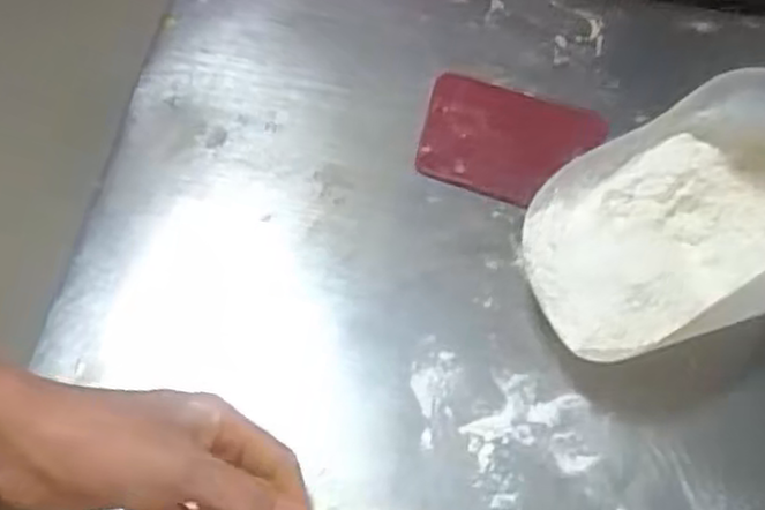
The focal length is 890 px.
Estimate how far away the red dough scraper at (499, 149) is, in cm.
63.7
